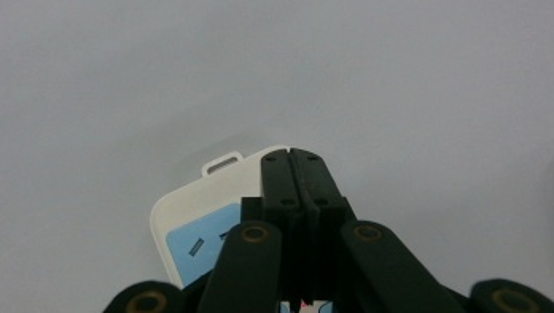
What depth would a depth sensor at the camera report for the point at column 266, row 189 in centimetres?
8.4
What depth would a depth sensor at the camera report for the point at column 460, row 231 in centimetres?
16.5
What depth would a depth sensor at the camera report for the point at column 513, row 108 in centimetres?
17.3
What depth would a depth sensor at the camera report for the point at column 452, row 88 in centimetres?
17.5
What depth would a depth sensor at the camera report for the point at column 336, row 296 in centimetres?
7.7
